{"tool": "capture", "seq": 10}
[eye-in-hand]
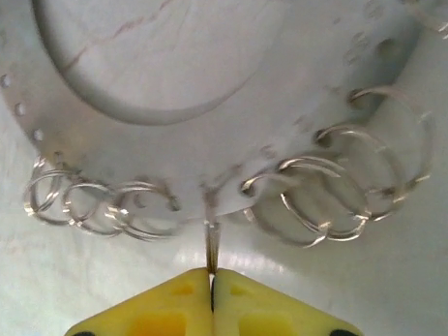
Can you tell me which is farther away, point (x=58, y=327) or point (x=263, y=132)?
point (x=58, y=327)
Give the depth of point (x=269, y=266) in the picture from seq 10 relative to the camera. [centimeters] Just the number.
10.7
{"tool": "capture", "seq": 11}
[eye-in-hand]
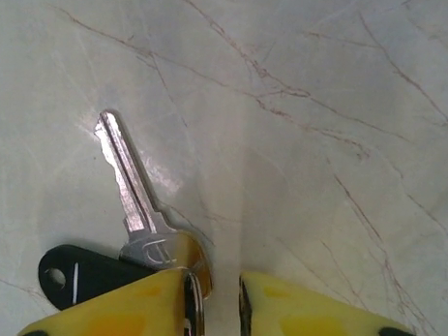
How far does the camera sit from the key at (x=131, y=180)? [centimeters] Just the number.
9.6
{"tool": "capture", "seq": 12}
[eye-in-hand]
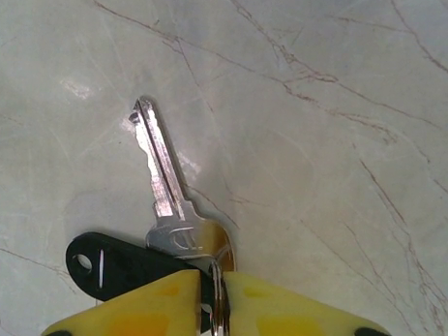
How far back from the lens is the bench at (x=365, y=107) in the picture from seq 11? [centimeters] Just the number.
8.0
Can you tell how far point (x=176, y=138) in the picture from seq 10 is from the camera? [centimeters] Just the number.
10.7
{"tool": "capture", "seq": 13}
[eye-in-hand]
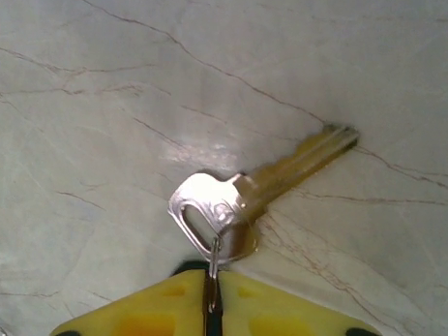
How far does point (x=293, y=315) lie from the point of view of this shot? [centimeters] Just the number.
7.3
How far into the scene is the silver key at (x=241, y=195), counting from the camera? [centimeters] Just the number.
9.5
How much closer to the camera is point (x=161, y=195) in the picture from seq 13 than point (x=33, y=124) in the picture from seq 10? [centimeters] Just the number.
2.1
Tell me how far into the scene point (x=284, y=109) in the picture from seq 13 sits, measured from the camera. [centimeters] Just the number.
8.2
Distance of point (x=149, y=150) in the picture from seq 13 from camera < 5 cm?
no
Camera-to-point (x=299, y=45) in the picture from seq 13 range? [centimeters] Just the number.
7.6
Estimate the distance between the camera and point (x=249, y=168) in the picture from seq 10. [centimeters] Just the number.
9.8
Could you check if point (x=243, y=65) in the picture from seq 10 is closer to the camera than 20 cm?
yes
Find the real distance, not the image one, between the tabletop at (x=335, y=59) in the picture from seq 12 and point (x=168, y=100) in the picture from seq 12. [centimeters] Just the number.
3.9
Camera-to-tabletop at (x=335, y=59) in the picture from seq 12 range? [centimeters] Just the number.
8.0
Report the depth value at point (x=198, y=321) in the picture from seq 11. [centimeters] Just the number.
10.1
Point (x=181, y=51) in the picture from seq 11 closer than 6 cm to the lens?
no
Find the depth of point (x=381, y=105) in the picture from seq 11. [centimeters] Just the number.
7.9
